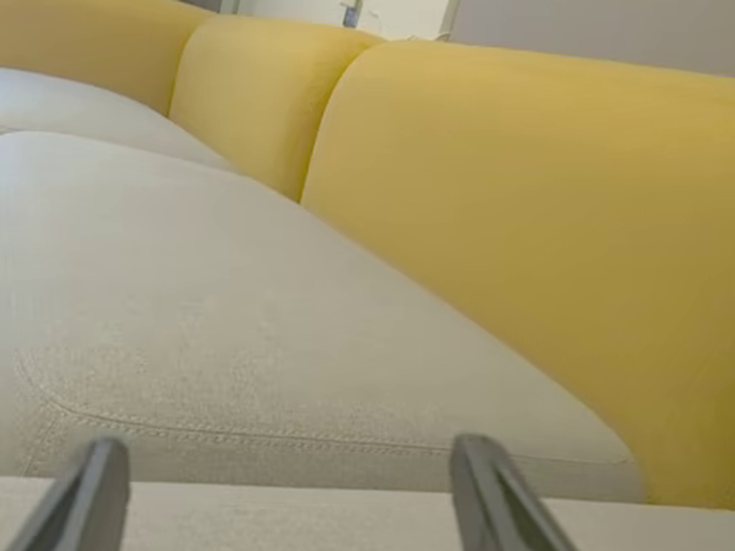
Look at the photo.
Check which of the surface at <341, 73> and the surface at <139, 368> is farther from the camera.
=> surface at <341, 73>
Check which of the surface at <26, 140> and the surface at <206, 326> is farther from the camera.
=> surface at <26, 140>
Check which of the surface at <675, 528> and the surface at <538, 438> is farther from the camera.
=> surface at <538, 438>
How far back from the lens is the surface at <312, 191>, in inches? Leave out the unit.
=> 63.4
